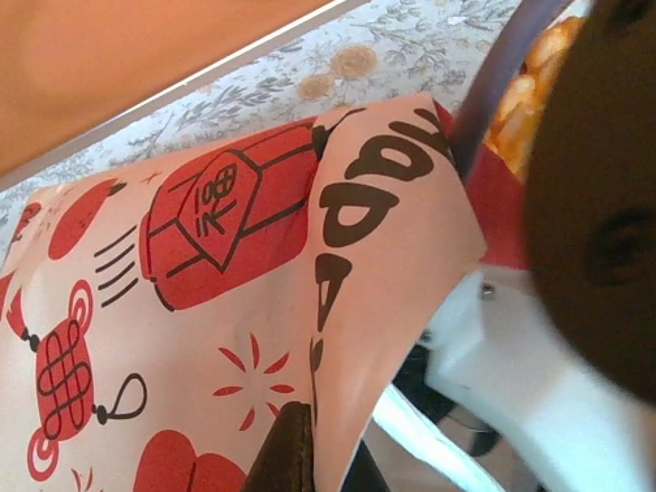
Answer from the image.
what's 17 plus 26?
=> 17 plus 26 is 43.
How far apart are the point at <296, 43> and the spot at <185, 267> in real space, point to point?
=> 36.5cm
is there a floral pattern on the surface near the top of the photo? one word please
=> yes
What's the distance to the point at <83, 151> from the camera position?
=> 45.1cm
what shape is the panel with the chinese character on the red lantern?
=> it's a diamond shape.
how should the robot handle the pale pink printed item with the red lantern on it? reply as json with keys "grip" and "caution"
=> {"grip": "pinch a loose edge or fold gently", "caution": "it looks thin and flexible, so move slowly to avoid tearing or crumpling it"}
